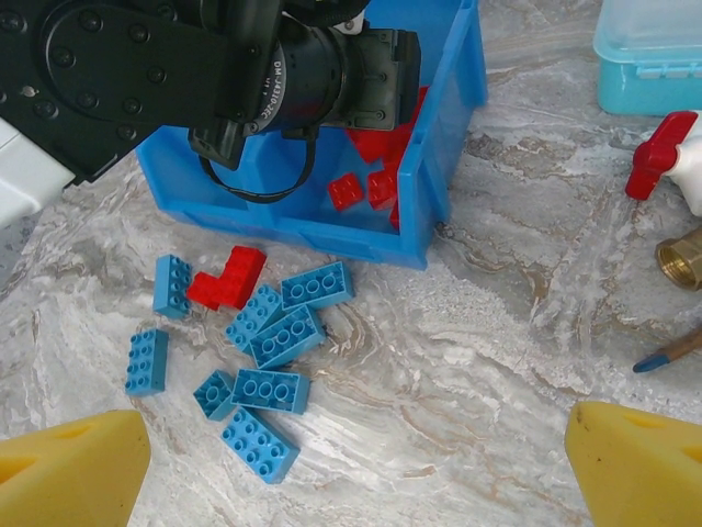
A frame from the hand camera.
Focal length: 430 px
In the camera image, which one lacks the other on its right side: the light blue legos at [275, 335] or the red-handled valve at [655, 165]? the red-handled valve
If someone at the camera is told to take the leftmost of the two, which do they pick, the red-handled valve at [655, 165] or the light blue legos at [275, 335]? the light blue legos
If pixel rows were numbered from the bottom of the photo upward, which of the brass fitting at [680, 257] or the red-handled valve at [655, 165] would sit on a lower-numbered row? the brass fitting
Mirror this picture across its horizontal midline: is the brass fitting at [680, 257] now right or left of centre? right
